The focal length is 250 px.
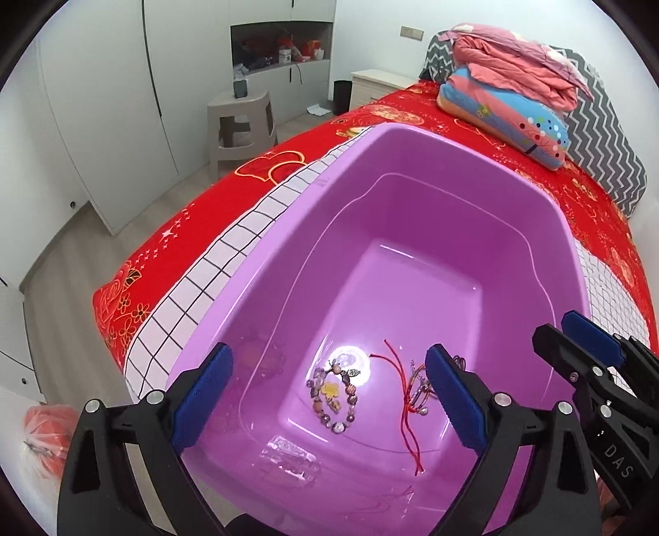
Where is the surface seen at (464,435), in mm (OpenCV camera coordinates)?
(48, 57, 68)

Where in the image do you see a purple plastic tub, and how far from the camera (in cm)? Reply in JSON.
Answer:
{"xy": [314, 213], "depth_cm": 16.5}

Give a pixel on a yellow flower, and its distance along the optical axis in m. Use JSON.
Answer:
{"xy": [332, 393], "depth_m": 0.262}

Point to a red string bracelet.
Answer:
(406, 405)

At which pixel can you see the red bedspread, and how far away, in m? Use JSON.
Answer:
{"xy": [173, 246], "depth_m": 0.361}

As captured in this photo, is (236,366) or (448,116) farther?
(448,116)

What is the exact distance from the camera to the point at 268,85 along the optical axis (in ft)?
4.357

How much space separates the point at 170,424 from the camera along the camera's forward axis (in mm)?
56

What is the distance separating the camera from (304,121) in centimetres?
174.0

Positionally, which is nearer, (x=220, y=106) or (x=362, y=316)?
(x=362, y=316)

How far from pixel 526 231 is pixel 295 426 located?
1.205 feet

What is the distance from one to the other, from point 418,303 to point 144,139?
1395 millimetres

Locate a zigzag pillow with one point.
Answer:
(606, 156)

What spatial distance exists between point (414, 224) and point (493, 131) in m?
0.885

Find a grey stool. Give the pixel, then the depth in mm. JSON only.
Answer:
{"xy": [241, 123], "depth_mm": 1129}

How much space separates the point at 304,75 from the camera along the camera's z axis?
1.516 m

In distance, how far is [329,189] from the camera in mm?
173

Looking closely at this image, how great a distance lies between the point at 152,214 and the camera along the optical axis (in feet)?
3.617

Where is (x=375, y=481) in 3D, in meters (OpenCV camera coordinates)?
(0.049, 0.225, 0.205)

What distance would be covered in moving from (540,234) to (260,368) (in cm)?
33.3

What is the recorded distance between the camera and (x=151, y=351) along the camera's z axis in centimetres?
26.6

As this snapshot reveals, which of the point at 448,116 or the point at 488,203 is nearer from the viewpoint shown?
the point at 488,203

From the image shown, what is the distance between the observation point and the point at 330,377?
27.2 centimetres
